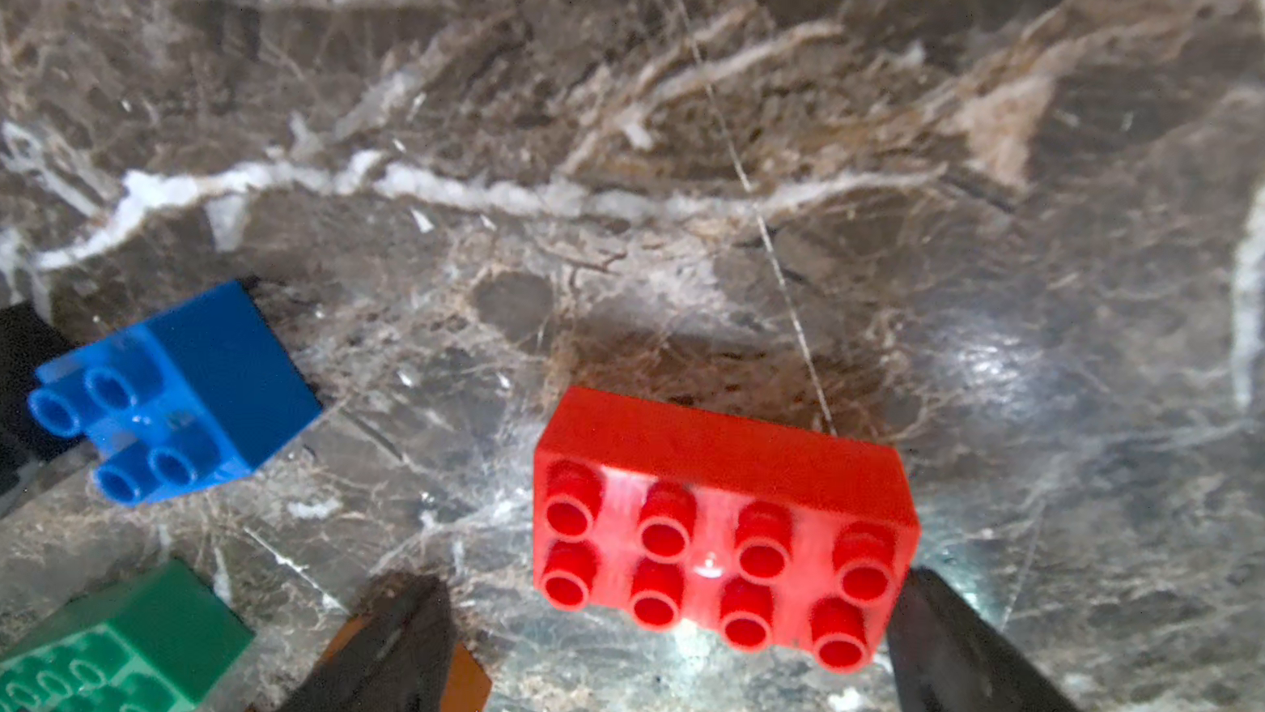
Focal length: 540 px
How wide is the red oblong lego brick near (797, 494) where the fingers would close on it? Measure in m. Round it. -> Around 0.03 m
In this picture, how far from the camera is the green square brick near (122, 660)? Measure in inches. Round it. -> Around 5 in
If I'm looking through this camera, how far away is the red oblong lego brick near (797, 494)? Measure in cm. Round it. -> Around 8 cm
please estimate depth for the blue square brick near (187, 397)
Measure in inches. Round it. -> Around 4 in
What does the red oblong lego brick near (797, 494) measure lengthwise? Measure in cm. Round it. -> Around 6 cm
